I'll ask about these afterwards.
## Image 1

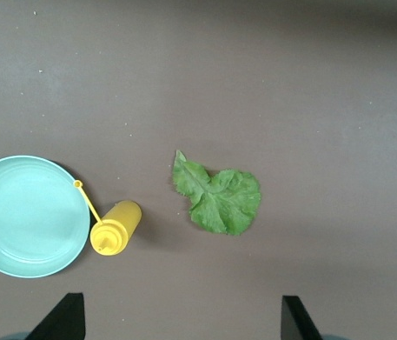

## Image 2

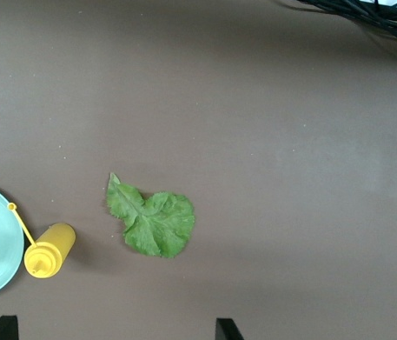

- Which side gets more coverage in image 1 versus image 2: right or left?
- left
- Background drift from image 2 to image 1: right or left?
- right
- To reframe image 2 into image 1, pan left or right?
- left
